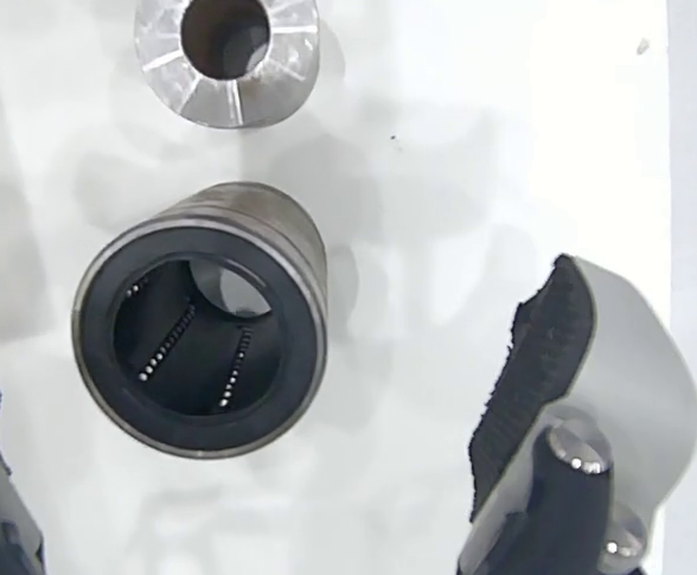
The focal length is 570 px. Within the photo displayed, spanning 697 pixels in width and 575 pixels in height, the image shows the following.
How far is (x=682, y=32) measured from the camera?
70.2 centimetres

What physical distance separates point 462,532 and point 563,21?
0.538 feet

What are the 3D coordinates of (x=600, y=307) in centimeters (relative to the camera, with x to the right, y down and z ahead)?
(4.1, 0.3, 9.7)

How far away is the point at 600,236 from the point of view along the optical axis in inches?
6.76

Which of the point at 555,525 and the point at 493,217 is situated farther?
the point at 493,217

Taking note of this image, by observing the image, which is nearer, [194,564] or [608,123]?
[608,123]

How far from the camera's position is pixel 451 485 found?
0.19 m

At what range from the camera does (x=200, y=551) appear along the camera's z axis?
203mm

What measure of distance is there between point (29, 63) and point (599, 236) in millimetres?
178

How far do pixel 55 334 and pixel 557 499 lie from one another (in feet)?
0.53

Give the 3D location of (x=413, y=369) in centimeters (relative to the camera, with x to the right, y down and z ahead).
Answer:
(1.9, 2.6, 18.3)

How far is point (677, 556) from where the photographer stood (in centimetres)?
86.6

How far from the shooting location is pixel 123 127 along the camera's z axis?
16.2 cm

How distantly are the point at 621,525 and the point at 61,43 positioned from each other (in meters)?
0.18

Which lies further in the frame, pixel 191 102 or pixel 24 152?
pixel 24 152

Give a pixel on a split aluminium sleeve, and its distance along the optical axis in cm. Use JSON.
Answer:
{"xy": [229, 29], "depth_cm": 12.0}

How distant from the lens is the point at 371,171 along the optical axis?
16.7cm

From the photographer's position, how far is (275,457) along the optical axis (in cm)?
19.2
